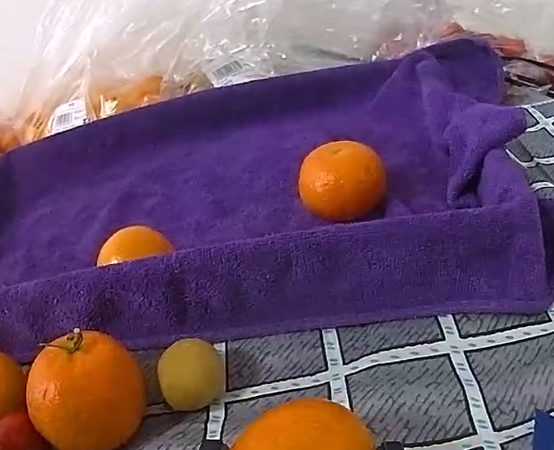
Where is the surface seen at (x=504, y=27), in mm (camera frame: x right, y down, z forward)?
(192, -183, 381)

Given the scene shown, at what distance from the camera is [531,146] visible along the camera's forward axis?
260 mm

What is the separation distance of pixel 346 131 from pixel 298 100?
5.2cm

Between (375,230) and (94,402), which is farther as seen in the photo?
(375,230)

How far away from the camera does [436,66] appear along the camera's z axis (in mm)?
303

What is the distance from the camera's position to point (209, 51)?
15.05 inches

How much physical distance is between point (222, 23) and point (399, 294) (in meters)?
0.293

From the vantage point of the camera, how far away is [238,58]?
37.8 centimetres

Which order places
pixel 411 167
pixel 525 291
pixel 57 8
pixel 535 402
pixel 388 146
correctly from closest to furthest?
pixel 535 402 → pixel 525 291 → pixel 411 167 → pixel 388 146 → pixel 57 8

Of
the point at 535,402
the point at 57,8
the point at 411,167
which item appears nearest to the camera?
the point at 535,402

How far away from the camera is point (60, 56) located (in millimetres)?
426

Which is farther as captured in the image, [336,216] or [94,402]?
[336,216]

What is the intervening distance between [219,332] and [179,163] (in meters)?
0.173

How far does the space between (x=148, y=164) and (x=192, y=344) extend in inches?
8.20

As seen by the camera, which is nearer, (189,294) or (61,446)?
(61,446)

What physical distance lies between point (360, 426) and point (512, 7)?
16.19 inches

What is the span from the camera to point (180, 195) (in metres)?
0.284

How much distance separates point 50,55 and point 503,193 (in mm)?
423

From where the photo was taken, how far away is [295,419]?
0.332ft

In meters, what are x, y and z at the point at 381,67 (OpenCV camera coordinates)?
(0.069, -0.111, 0.326)

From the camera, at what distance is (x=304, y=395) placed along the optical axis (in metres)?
0.152

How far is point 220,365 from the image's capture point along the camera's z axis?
0.521 ft

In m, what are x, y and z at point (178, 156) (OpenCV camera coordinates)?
(-0.068, -0.049, 0.338)
